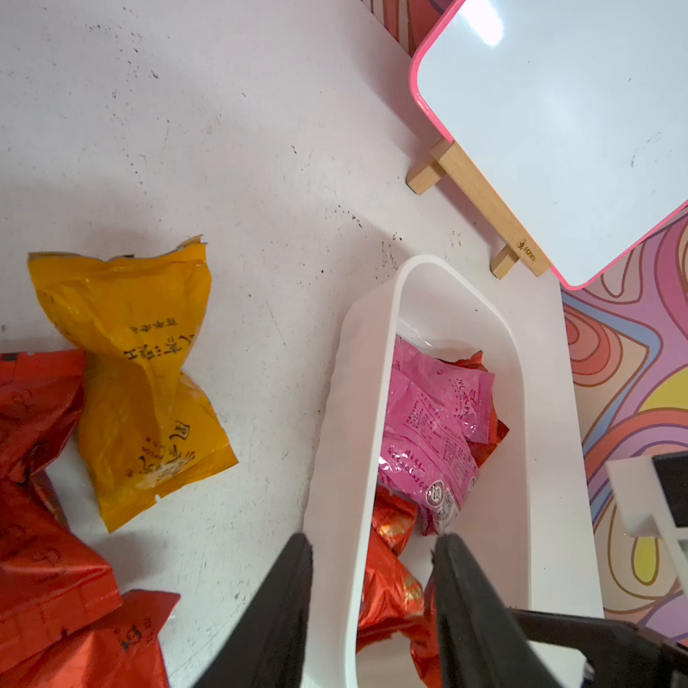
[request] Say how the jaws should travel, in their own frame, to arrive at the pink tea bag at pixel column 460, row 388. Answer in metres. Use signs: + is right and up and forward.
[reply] 0.064, -0.069, 0.173
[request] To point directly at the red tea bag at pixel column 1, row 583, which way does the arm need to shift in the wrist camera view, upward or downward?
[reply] down
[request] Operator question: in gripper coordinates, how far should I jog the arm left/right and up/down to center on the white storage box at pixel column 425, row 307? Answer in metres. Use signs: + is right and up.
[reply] 0.043, -0.030
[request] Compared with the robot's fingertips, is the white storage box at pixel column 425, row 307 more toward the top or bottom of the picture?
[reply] Top.
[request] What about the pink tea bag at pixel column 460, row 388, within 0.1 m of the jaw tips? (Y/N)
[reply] N.
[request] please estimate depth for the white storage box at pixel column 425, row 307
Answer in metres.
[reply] 0.308
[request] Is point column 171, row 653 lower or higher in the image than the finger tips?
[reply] Lower.
